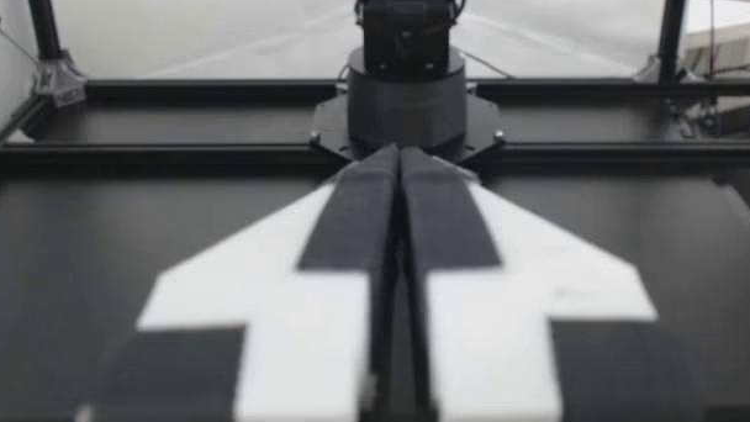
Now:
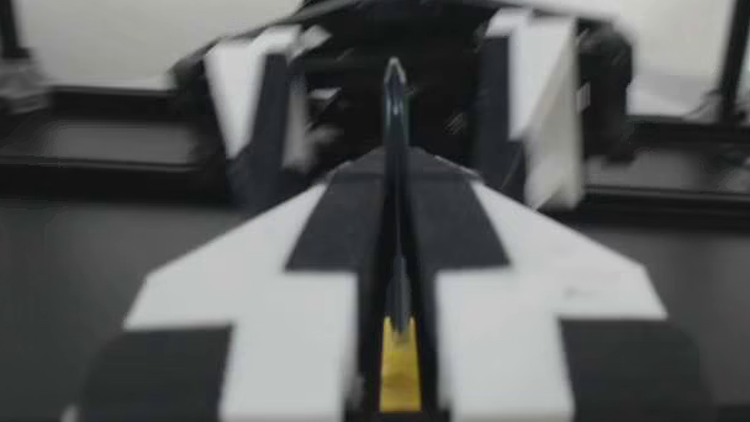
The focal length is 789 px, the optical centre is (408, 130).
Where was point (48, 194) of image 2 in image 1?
[99, 174]
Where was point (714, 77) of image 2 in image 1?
[658, 41]
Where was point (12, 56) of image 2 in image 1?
[51, 57]
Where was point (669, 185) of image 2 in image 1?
[616, 138]
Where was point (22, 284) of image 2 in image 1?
[92, 246]
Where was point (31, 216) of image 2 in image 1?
[89, 193]
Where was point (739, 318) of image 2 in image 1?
[662, 242]
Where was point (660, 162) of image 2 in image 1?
[610, 118]
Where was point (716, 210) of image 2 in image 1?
[652, 156]
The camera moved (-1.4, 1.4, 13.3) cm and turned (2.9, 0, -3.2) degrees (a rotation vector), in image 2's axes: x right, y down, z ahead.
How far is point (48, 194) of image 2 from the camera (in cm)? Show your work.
In image 1: (99, 174)
Lens distortion: small
Corrected for the turn = (99, 174) rotated by (-2.9, 0, 3.2) degrees = (95, 197)
Parallax in x = 95 - 48 = 47 px
Pixels from centre = 95 - 408 = -313 px
Depth = (focal length × move right - pixels from centre × move ahead) / parallax = (789 × (-1.4) - (-313) × 13.3) / 47 = (-1104.6 - (-4162.9)) / 47 = 3058.3 / 47 = 65.1 cm
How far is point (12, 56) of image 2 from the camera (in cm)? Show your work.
In image 1: (51, 57)
Lens distortion: small
Corrected for the turn = (51, 57) rotated by (-2.9, 0, 3.2) degrees = (56, 77)
Parallax in x = 56 - 12 = 44 px
Pixels from centre = 56 - 408 = -352 px
Depth = (focal length × move right - pixels from centre × move ahead) / parallax = (789 × (-1.4) - (-352) × 13.3) / 44 = (-1104.6 - (-4681.6)) / 44 = 3577 / 44 = 81.3 cm
